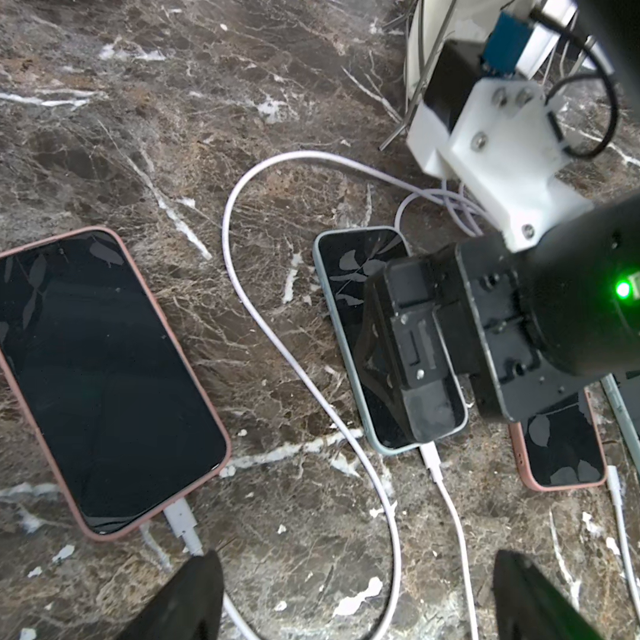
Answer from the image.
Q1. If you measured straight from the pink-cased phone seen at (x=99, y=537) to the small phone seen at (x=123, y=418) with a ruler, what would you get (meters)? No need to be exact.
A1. 0.05 metres

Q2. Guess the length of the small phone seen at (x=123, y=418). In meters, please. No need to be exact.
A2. 0.15 metres

